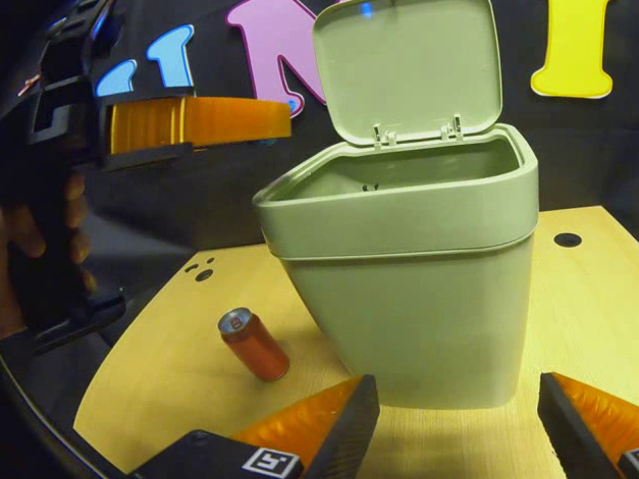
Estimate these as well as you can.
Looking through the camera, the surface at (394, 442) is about 28.8 centimetres away.
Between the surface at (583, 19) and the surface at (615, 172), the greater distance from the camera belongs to the surface at (615, 172).
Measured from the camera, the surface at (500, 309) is 19.3 centimetres away.
